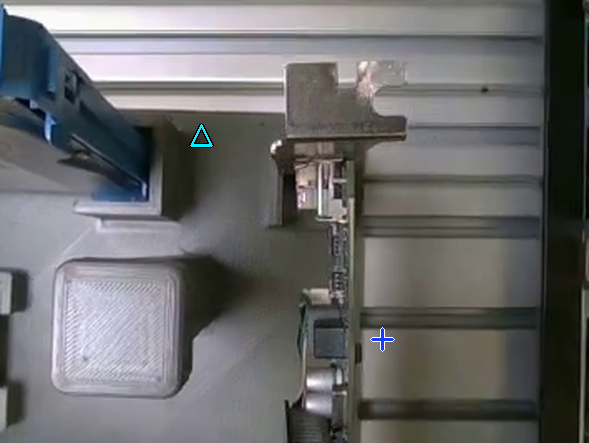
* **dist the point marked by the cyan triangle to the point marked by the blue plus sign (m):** 0.116
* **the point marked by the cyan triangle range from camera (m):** 0.277
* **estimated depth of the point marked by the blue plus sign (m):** 0.278
